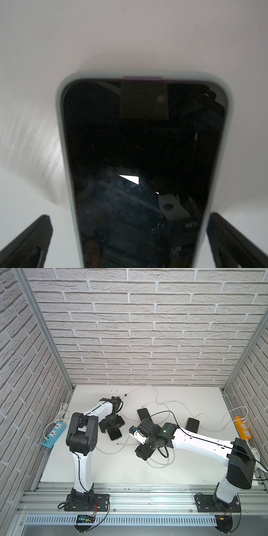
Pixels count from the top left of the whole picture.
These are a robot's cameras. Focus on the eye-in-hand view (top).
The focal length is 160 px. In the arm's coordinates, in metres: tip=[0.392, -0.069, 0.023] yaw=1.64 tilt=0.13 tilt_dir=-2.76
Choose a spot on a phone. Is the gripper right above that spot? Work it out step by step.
Phone: at (143, 140)
Going straight down, the gripper lands at: (131, 211)
Gap right in the picture ~ 0.006 m
Gap up in the picture ~ 0.045 m
Picture right, in the arm's axes = (cos(yaw), sin(yaw)) = (cos(1.64), sin(1.64)) = (-0.069, 0.998)
Picture up, in the arm's axes = (-sin(yaw), cos(yaw)) = (-0.998, -0.069)
Move = gap right * picture right + gap up * picture up = 0.006 * (-0.069, 0.998) + 0.045 * (-0.998, -0.069) = (-0.045, 0.003) m
Target = tip + move = (0.392, -0.069) + (-0.045, 0.003) = (0.347, -0.066) m
Length of the move = sqrt((-0.045)**2 + 0.003**2) = 0.045 m
Lined up (within 0.02 m)? 0.045 >= 0.02, so no
